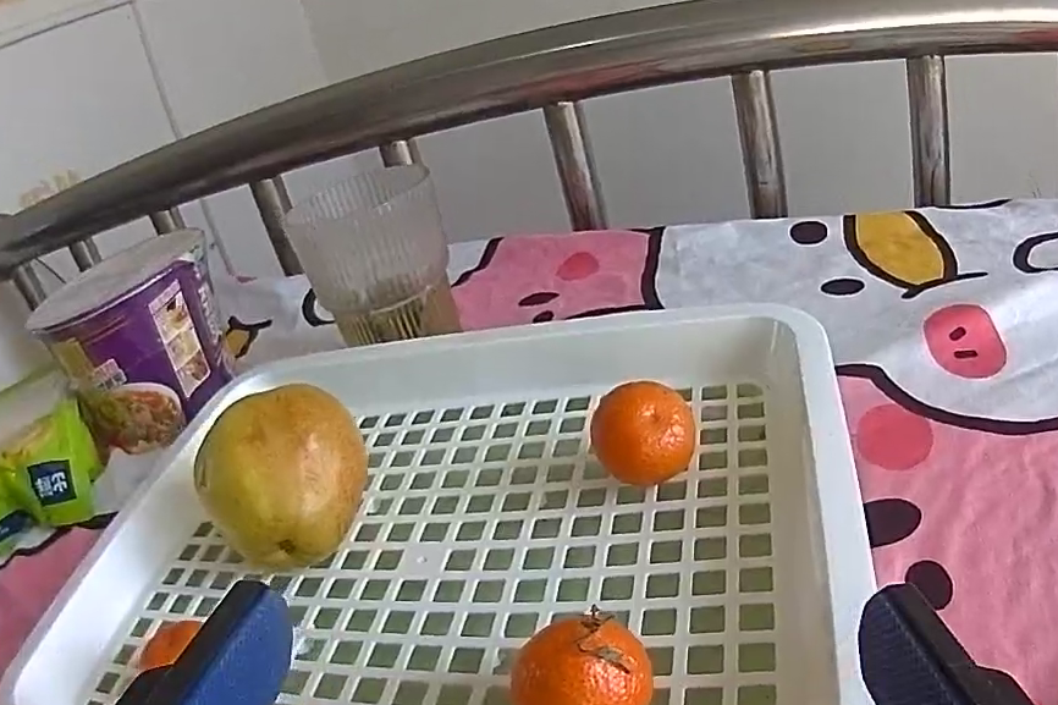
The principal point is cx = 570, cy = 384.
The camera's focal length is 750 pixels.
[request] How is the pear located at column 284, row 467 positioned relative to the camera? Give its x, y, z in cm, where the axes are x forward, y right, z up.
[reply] (26.1, -10.4, -3.2)
